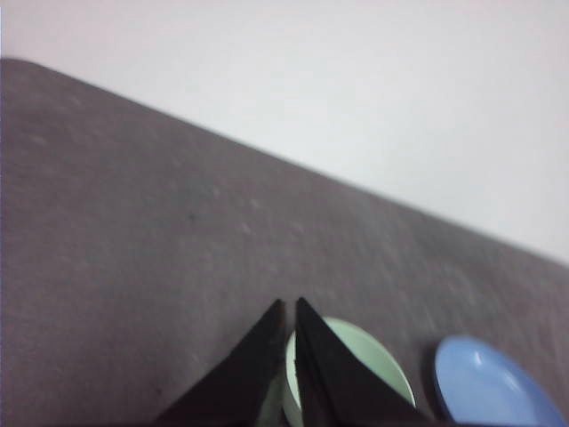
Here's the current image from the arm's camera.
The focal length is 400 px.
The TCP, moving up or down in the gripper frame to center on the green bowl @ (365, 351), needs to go 21.4 centimetres down.
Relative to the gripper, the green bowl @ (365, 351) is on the right.
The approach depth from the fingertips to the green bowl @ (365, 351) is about 24.3 centimetres.
